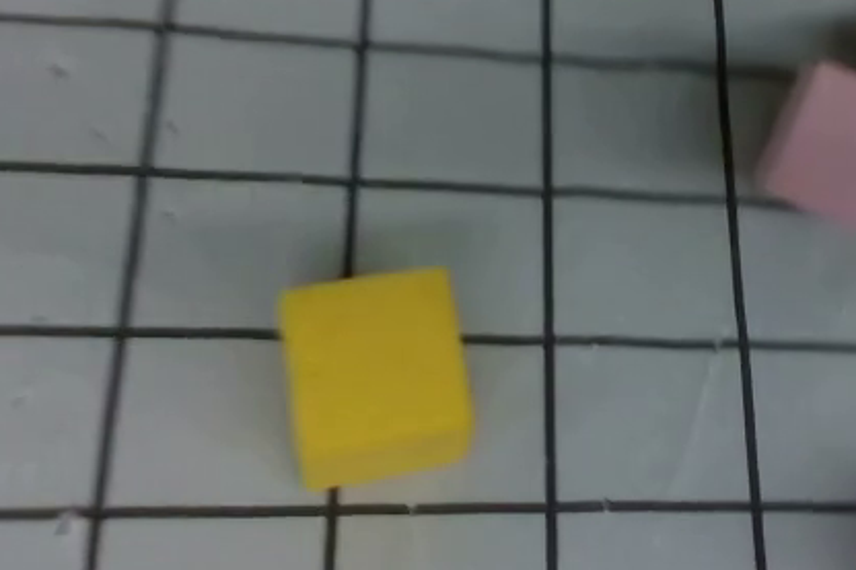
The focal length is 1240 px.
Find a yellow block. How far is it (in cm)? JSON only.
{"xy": [375, 375], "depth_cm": 26.3}
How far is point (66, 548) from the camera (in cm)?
26.9
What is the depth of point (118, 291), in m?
0.296
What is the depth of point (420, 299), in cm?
27.3
